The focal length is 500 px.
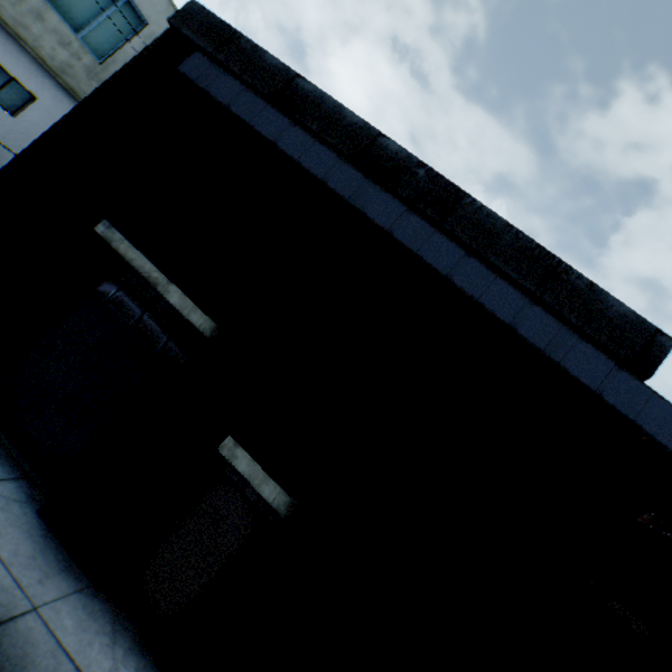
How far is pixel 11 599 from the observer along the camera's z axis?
5950mm

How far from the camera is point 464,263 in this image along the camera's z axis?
217 inches

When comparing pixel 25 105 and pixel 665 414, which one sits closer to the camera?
pixel 665 414

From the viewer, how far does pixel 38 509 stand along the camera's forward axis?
7.42 metres

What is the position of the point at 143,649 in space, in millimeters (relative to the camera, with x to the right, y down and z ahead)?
(-2194, 3655, 6724)

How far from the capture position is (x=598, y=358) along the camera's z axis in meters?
5.02

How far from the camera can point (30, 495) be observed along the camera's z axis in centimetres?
754

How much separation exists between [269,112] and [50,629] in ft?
20.9

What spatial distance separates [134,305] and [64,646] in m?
4.43

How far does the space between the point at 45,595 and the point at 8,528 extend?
1.00 metres

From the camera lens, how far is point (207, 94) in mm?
6729

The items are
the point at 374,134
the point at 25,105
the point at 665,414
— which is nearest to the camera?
the point at 665,414

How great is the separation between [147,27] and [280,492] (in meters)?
19.3

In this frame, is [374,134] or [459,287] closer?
[459,287]

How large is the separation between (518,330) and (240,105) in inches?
183

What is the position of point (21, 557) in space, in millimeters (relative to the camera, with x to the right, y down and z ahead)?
(-3513, 2452, 6513)

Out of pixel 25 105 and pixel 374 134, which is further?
pixel 25 105

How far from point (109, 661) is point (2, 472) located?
296 cm

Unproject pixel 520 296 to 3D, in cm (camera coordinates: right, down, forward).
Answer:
(209, -48, 532)

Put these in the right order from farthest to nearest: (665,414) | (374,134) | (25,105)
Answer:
(25,105) → (374,134) → (665,414)

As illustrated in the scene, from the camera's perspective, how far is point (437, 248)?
562cm

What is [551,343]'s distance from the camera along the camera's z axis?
5.15 meters

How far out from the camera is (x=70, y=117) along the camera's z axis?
8.82 m
